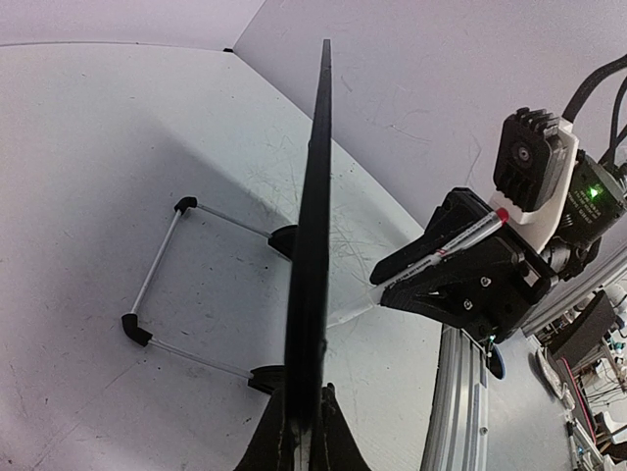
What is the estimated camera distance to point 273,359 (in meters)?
0.27

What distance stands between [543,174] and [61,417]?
0.30m

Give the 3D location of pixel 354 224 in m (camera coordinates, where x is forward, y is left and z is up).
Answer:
(0.514, -0.076, 0.008)

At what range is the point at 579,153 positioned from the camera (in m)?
0.19

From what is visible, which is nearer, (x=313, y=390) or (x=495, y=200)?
(x=313, y=390)

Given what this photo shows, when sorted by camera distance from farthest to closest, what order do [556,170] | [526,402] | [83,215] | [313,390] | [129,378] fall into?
[526,402], [83,215], [129,378], [556,170], [313,390]

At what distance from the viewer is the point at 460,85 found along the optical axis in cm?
60.7

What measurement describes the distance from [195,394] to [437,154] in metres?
0.66

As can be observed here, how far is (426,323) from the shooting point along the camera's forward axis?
45.3 cm

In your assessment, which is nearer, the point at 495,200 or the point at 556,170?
the point at 556,170

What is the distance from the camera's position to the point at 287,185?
0.47 meters

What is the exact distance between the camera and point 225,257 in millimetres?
310

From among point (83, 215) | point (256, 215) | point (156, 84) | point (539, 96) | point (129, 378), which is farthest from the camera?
point (539, 96)

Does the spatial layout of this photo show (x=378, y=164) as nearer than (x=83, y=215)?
No

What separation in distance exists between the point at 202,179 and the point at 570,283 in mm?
829

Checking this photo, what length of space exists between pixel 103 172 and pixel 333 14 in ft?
2.09

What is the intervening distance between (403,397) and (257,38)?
82.4cm

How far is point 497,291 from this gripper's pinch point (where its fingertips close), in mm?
150

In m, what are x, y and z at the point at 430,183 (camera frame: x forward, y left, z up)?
(0.700, -0.277, 0.101)

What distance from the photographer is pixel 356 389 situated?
0.960 feet

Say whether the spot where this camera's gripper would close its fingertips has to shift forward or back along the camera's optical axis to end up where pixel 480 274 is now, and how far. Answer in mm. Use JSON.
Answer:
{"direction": "forward", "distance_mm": 76}

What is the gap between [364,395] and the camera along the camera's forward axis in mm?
294

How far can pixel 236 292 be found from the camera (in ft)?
0.96

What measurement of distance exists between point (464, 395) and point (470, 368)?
0.218 feet

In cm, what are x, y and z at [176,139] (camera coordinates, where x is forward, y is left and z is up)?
(38.0, 15.8, 11.0)

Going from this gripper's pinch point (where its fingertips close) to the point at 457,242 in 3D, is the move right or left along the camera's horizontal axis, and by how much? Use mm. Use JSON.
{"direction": "right", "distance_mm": 87}

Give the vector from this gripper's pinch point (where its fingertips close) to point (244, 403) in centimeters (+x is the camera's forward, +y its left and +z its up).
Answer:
(13.0, 4.6, -7.8)
